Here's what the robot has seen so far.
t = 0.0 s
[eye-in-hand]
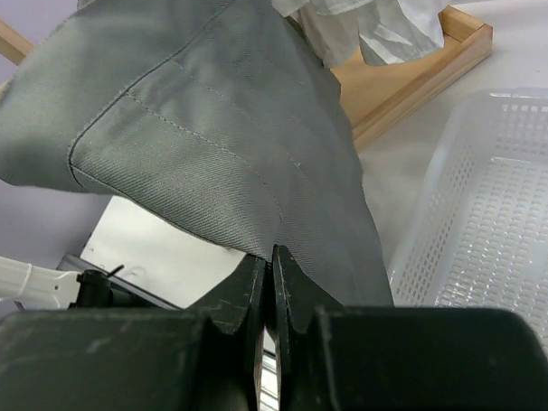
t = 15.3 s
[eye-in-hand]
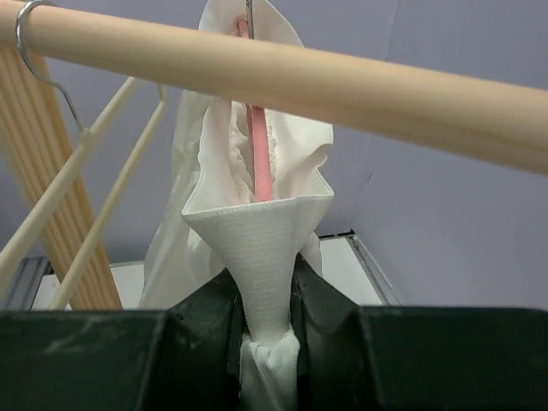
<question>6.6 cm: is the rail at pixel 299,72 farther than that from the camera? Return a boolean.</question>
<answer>True</answer>
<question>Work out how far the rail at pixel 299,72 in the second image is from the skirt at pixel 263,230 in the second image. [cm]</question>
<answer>8.0</answer>
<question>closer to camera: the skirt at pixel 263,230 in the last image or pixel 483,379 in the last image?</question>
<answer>pixel 483,379 in the last image</answer>
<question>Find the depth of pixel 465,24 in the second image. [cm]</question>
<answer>51.6</answer>
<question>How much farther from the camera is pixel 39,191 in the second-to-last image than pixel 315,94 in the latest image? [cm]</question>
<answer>64.7</answer>
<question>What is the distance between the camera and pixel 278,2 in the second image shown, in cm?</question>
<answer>60.1</answer>
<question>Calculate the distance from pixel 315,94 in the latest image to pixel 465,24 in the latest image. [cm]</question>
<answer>50.3</answer>
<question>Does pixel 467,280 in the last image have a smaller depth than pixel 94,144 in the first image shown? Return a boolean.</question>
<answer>False</answer>
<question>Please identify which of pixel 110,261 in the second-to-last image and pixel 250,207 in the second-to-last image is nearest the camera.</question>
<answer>pixel 250,207 in the second-to-last image</answer>
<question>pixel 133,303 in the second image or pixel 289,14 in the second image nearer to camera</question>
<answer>pixel 289,14 in the second image</answer>
